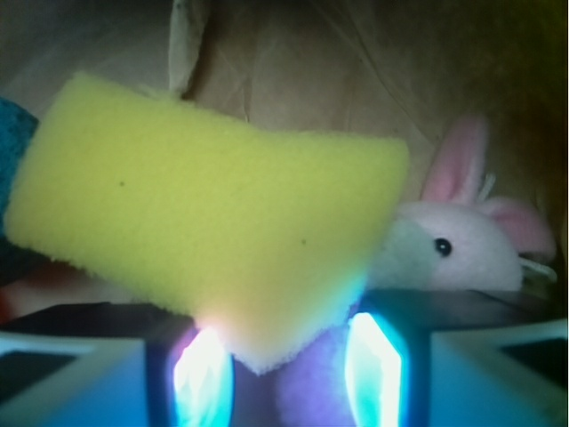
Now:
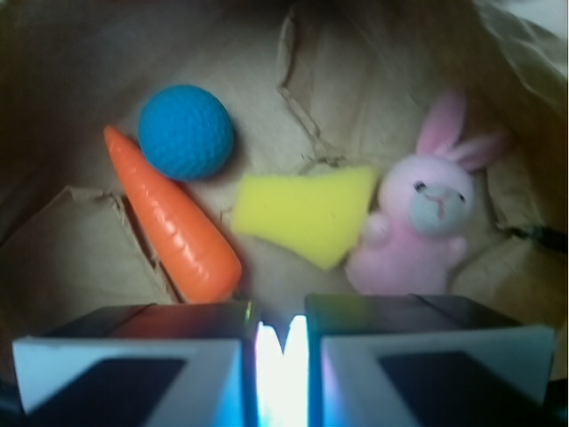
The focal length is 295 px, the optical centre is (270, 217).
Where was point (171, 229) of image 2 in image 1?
out of view
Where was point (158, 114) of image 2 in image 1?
out of view
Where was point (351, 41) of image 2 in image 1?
[316, 35]
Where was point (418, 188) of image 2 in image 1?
moved
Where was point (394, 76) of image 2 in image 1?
[390, 94]
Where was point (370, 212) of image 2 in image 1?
moved
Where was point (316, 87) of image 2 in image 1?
[255, 109]
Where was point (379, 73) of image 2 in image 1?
[365, 89]
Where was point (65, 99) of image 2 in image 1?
out of view
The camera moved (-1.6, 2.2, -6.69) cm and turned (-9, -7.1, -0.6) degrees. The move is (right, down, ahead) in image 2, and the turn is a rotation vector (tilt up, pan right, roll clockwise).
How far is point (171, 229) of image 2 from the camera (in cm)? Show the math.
Same point in image 1: out of view, so can't triangulate
Depth by eye: about 12.5 cm
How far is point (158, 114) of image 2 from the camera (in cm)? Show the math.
Same point in image 1: out of view, so can't triangulate
Depth by eye: about 11.5 cm
